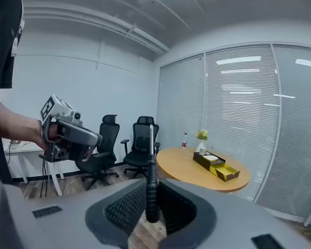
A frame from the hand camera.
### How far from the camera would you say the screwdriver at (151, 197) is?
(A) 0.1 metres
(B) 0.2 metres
A

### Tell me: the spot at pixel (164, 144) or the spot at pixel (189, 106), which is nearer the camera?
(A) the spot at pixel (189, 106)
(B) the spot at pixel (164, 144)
A

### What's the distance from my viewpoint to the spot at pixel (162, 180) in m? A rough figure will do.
0.1 metres

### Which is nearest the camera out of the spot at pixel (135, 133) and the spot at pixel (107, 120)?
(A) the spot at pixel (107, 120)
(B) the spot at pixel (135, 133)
A

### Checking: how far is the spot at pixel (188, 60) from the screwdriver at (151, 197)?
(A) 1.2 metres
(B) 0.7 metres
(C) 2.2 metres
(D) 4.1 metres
C

